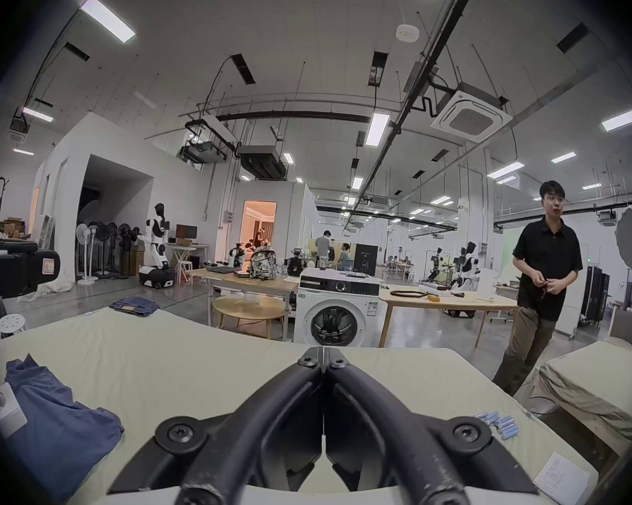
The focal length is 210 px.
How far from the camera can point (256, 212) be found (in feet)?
22.870

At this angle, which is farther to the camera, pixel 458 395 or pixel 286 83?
pixel 286 83

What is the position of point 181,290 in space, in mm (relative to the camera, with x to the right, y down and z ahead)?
(-2530, 684, 3316)

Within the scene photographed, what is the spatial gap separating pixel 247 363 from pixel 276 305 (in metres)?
1.261

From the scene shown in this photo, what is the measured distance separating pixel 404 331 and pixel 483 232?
4.916 meters

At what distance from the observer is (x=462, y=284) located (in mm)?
3523

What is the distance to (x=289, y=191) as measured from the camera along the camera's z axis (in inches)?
251.78

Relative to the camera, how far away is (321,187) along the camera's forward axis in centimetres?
896.0

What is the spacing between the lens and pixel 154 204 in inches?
155.90

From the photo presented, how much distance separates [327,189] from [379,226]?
2.833 m

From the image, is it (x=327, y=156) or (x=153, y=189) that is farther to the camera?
(x=327, y=156)

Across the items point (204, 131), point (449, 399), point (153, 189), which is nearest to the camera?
point (449, 399)

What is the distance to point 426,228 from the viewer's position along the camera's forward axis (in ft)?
24.802

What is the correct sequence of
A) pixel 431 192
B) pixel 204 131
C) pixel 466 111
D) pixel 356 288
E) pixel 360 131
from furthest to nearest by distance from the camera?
1. pixel 431 192
2. pixel 360 131
3. pixel 204 131
4. pixel 466 111
5. pixel 356 288

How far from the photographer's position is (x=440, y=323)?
10.238 ft

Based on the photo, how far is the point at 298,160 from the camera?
8.794 m

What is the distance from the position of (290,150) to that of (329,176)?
2073mm

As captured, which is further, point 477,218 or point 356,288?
point 477,218

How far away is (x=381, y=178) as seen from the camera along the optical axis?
28.233ft

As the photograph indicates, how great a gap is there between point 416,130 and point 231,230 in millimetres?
6855

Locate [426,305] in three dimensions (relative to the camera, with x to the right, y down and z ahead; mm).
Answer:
(841, 402, 1392)

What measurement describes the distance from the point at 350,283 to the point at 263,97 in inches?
224.50

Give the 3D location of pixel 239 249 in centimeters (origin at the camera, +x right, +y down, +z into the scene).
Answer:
(-142.4, -6.2, 366.7)
